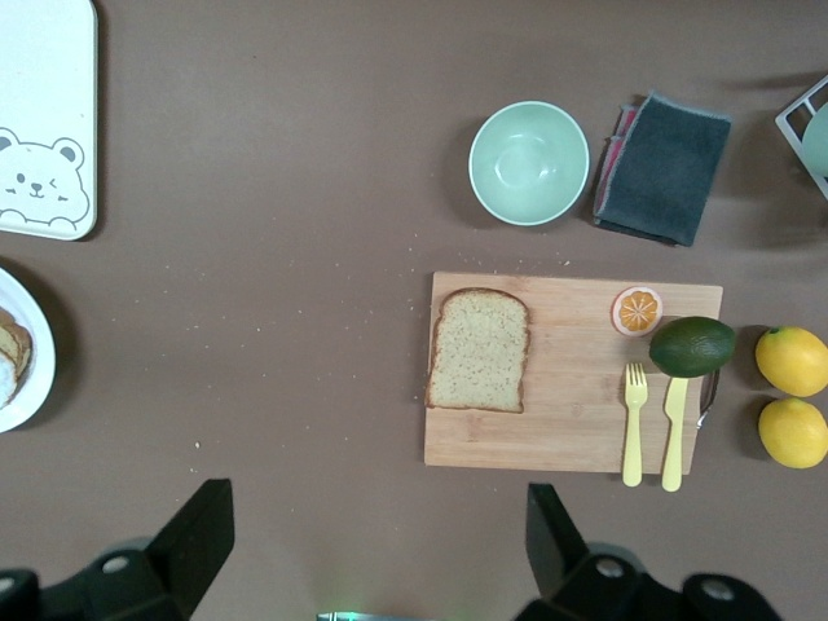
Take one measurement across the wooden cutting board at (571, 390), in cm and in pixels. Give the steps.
True size: about 23.4 cm
Opposite edges: (568, 470), (577, 280)
Apparent size = sqrt((577 - 568)^2 + (470 - 280)^2) = 190 px
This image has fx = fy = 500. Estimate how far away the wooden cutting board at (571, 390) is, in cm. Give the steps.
Distance from the camera = focal length * true size / apparent size = 500 * 23.4 / 190 = 61.6 cm
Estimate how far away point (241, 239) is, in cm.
56.9
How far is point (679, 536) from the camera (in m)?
0.64
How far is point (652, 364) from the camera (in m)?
0.58
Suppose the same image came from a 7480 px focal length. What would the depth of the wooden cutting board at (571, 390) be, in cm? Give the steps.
Distance from the camera = focal length * true size / apparent size = 7480 * 23.4 / 190 = 921.2 cm
